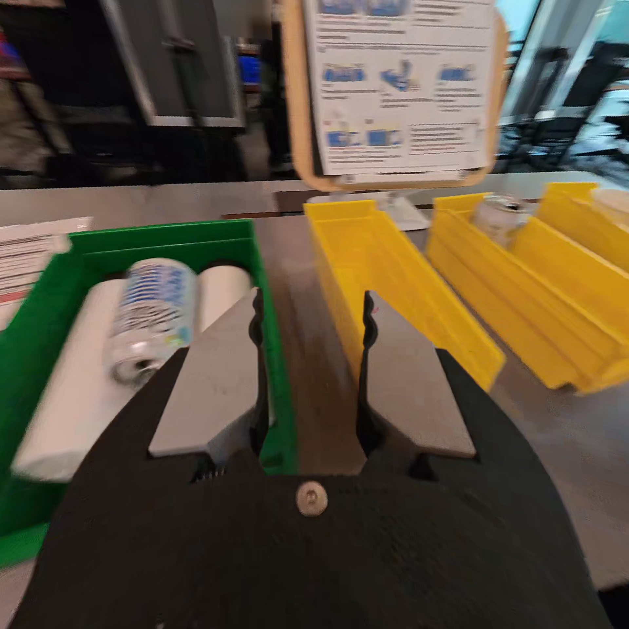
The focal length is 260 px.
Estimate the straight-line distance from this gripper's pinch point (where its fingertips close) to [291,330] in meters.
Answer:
0.204

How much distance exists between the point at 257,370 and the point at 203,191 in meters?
0.648

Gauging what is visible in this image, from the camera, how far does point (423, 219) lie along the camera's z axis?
0.555 metres

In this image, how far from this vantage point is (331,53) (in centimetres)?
35.2

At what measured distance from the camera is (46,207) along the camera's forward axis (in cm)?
53.1

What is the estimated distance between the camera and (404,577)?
0.041 meters

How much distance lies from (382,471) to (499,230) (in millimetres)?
399

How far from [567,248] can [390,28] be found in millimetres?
376

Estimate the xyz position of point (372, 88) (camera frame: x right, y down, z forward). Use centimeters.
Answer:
(8.3, -32.2, 37.5)

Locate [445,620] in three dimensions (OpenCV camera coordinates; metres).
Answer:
(0.018, 0.043, 0.037)

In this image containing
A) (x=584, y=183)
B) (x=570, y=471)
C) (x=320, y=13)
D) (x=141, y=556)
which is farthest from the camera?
(x=584, y=183)

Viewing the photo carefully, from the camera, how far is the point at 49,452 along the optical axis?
177 millimetres

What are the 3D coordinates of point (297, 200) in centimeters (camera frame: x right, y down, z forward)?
(-3.8, -25.7, 59.7)

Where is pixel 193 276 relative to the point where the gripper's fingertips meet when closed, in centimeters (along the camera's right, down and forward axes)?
(-12.9, -2.6, 13.0)

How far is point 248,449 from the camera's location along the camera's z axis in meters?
0.062

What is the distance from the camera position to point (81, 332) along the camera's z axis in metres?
0.244

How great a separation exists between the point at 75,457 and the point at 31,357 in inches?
4.08

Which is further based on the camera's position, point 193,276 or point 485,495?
point 193,276

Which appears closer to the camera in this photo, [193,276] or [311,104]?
[193,276]

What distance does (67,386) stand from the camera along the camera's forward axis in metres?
0.207

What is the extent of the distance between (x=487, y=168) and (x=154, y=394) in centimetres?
57.1

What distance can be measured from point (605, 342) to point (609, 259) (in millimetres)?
243

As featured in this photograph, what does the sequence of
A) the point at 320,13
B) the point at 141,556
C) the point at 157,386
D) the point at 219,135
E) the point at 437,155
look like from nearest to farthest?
the point at 141,556 → the point at 157,386 → the point at 320,13 → the point at 437,155 → the point at 219,135

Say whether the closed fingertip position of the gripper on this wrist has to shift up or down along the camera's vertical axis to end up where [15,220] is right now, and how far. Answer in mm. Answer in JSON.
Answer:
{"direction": "up", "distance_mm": 161}

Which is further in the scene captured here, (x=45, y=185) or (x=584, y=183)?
(x=45, y=185)

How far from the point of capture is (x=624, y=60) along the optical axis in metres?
1.965

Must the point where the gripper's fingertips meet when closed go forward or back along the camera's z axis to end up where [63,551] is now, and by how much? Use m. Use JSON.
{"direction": "back", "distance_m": 0.106}
